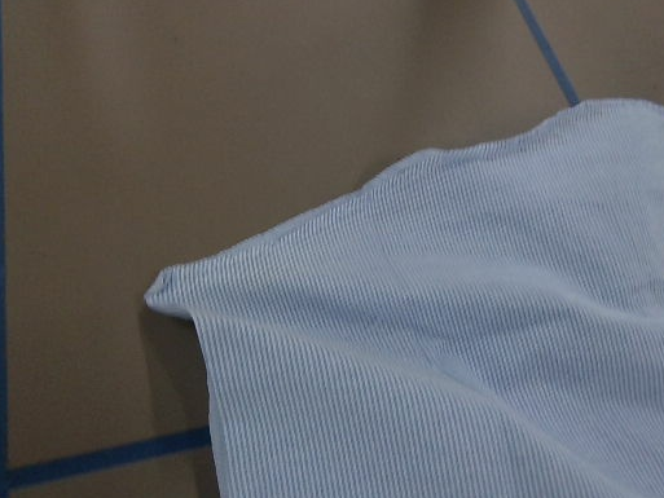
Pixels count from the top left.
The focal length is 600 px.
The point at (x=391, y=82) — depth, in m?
0.433 meters.
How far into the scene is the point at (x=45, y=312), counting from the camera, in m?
0.335 meters.
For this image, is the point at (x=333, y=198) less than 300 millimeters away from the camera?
No.
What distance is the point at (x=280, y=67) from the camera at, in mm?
430 millimeters.
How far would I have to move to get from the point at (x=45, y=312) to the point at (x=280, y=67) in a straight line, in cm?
22.4 centimeters.
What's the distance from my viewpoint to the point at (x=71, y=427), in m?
0.309 meters.
